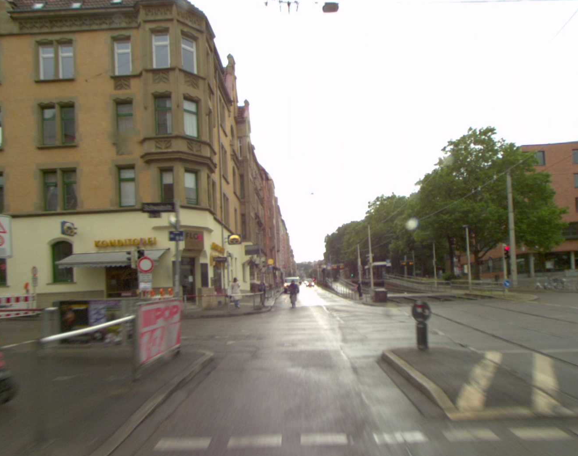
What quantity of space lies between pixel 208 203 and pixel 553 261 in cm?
5070

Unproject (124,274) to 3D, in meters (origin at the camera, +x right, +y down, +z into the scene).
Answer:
(-8.39, 2.43, 20.41)

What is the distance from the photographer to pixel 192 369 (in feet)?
22.5

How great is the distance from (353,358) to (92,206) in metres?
17.2

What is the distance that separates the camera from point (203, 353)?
906 cm

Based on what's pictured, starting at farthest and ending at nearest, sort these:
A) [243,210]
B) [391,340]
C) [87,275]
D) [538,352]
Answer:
[243,210] → [87,275] → [391,340] → [538,352]

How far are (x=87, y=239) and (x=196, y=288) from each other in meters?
5.92

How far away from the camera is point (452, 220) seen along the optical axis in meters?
40.7

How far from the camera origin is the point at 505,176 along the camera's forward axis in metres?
41.9

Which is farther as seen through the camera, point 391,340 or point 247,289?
point 247,289

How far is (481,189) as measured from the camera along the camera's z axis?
1639 inches

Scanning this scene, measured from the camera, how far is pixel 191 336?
481 inches

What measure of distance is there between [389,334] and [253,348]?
515 cm

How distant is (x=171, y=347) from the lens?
22.6 feet

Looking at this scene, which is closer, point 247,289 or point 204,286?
point 204,286

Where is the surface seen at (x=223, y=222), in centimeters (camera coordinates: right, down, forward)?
(-421, -21, 2617)

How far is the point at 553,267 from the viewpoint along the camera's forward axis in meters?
52.9

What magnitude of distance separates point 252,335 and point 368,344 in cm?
358

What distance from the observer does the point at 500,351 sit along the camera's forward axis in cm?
919

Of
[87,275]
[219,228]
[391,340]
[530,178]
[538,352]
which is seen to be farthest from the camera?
[530,178]

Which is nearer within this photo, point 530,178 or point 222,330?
point 222,330

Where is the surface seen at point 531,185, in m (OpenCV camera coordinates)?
(24.23, -4.00, 40.55)

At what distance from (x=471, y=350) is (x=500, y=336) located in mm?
2687
